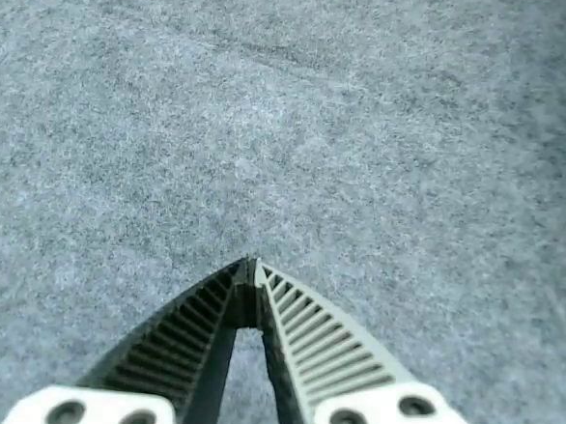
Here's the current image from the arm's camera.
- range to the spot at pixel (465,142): 154 millimeters.
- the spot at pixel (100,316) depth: 139 millimeters.
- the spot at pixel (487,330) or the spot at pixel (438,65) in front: The spot at pixel (487,330).
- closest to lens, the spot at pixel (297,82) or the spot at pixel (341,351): The spot at pixel (341,351).
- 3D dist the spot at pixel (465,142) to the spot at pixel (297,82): 63 millimeters.
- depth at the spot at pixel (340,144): 155 millimeters.
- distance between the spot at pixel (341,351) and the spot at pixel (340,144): 82 millimeters.
